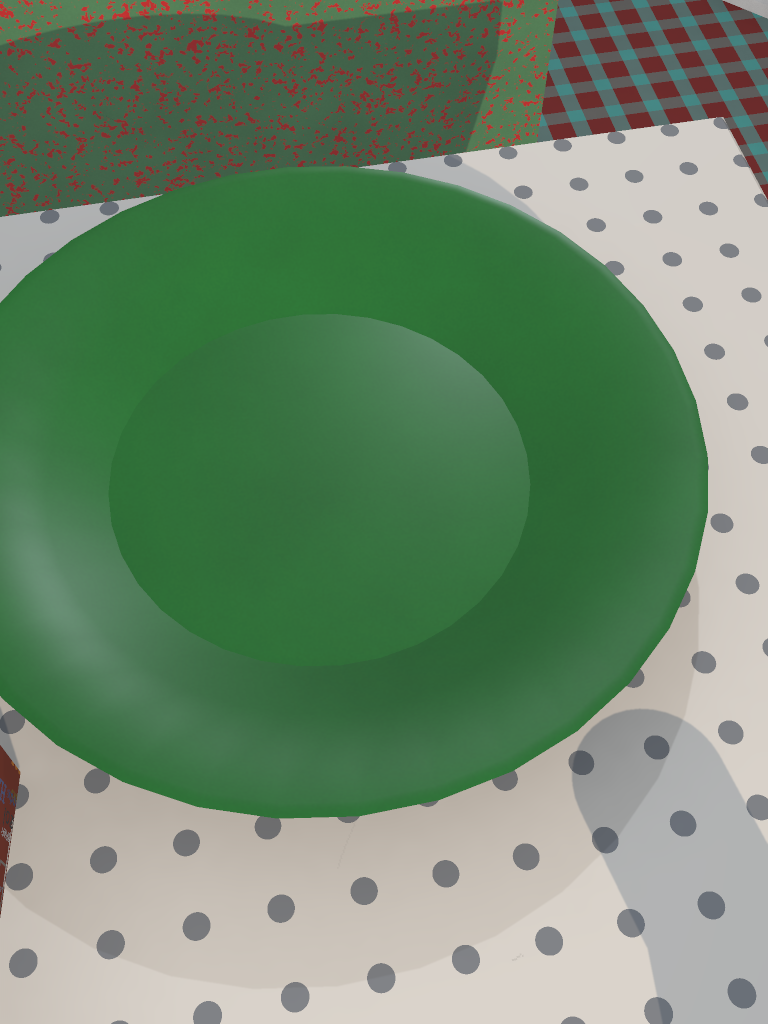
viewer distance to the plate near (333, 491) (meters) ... 0.29
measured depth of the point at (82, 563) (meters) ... 0.27
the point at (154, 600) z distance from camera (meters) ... 0.27
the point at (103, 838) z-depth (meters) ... 0.25
